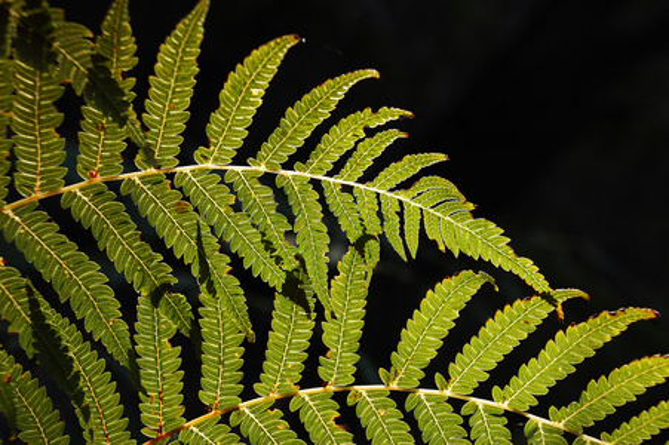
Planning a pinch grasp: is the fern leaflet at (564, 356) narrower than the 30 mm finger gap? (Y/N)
Y
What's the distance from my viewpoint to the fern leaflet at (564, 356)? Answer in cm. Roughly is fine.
34 cm
